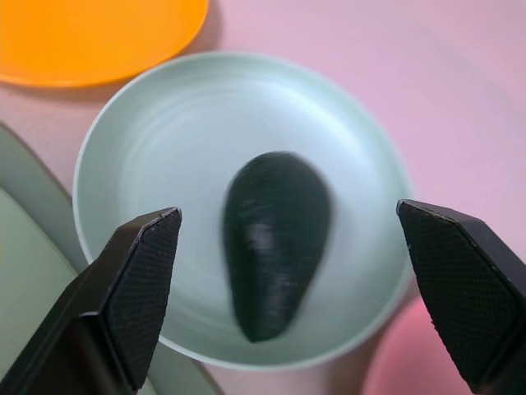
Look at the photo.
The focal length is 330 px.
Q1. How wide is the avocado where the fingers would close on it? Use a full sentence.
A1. The true width of the avocado is 4.8 centimetres.

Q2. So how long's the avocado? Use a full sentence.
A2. The span of the avocado along its longest direction is 8.8 centimetres.

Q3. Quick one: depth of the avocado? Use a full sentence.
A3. Relative to the camera, the avocado sits at a depth of 14.0 centimetres.

